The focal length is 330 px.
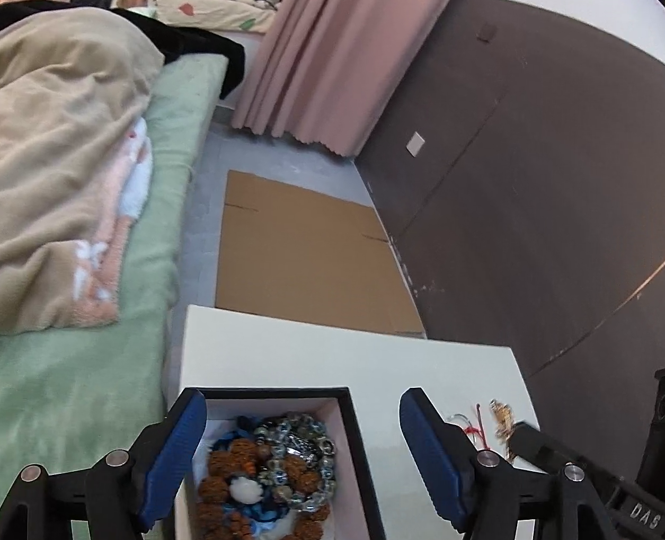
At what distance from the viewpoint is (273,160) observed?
4.685ft

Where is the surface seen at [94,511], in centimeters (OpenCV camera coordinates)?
(-5.1, 5.2, 4.2)

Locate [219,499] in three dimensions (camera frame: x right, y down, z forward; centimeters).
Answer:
(-6.2, 13.0, 14.4)

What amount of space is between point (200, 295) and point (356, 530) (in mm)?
732

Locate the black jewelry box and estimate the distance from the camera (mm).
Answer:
(356, 460), 176 mm

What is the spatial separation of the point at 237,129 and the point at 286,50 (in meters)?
0.51

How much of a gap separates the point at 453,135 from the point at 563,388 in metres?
0.94

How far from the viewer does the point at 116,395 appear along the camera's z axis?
18.0 centimetres

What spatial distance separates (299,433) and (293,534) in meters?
0.07

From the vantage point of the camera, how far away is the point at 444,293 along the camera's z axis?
1.04 meters

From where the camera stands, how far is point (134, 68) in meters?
0.38

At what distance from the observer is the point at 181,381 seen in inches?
8.16

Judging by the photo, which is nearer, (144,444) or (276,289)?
(144,444)

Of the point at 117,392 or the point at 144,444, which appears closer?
the point at 144,444

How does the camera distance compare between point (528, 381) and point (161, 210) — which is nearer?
point (161, 210)

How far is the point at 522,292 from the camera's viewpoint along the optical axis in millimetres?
777

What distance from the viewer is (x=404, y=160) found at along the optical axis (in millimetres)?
1372

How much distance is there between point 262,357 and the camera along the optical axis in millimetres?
254
